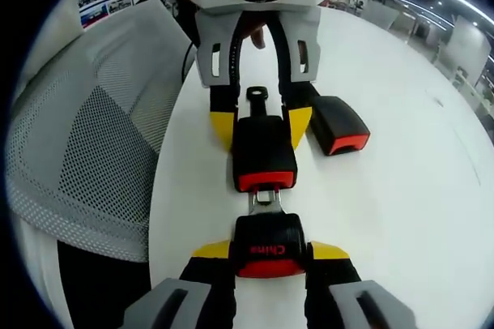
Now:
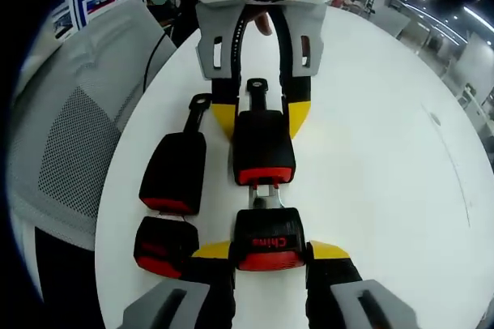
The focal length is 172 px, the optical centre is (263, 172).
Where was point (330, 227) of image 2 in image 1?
[389, 184]
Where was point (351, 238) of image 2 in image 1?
[403, 191]
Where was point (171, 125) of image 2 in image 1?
hidden
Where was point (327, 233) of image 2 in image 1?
[389, 189]
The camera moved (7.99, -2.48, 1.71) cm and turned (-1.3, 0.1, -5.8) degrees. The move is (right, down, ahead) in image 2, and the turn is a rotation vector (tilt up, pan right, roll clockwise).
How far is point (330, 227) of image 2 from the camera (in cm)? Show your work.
Match in image 1: (389, 184)
Lens distortion: too large to triangulate
Estimated depth ≈ 13.9 cm
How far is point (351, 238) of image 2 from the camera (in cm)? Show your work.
Match in image 1: (403, 191)
Lens distortion: too large to triangulate
Estimated depth ≈ 13.4 cm
